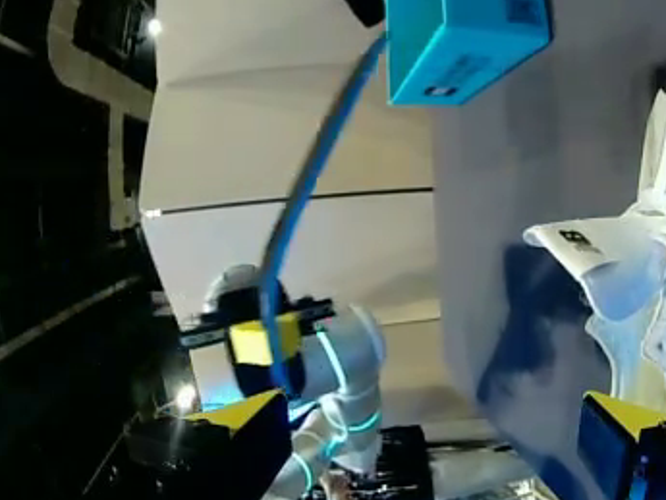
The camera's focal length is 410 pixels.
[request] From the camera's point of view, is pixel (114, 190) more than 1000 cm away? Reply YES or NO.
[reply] NO
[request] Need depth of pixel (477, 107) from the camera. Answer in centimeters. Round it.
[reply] 66
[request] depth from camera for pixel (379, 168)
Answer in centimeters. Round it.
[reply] 175
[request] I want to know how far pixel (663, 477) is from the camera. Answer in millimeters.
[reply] 47
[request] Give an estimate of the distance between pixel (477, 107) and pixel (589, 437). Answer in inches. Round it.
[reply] 27
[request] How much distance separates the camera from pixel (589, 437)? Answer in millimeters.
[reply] 84
